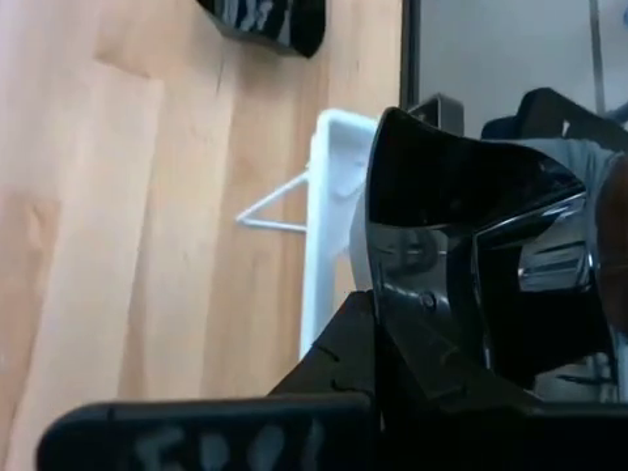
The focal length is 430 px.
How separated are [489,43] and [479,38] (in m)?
0.054

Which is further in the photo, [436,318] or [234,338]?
[234,338]

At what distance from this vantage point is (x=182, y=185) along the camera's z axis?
282mm

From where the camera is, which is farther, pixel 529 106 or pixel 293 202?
pixel 529 106

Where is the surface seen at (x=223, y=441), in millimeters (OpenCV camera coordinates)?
(-8, 18, 37)

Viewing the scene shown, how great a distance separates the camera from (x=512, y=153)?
127 millimetres

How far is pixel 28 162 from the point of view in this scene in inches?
9.80

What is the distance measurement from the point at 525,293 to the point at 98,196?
0.239 m

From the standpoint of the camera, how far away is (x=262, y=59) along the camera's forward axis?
0.320 metres

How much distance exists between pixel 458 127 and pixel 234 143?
168 millimetres

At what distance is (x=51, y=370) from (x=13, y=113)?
0.482ft

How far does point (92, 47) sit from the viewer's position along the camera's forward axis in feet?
0.897

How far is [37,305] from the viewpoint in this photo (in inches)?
9.43

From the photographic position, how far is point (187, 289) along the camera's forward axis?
272 millimetres

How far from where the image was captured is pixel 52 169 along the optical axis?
25.4 centimetres

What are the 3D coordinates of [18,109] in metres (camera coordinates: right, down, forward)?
(-0.169, -0.072, 0.252)

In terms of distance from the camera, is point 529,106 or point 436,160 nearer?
point 436,160

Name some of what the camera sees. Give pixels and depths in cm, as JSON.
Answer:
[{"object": "glossy black mini plate", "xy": [466, 224], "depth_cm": 13.3}]
